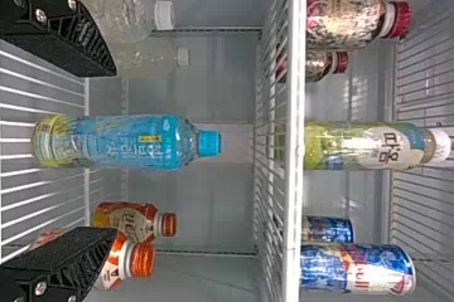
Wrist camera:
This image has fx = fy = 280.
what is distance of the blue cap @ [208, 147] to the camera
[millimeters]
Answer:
about 313 millimeters
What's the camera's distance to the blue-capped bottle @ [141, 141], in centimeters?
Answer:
about 30 centimeters
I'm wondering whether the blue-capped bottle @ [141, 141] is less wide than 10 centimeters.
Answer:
yes
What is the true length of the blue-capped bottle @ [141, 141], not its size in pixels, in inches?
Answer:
about 8 inches
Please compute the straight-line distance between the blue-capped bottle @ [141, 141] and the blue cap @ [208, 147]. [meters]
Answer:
about 0.07 meters
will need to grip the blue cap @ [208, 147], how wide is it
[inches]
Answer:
about 1 inch
